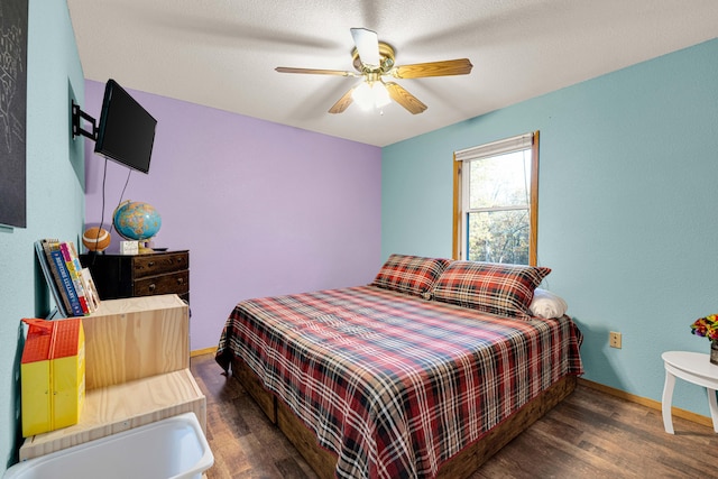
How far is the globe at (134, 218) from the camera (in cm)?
216.6
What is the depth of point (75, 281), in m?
1.102
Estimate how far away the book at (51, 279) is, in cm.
103.9
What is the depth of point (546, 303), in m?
2.262
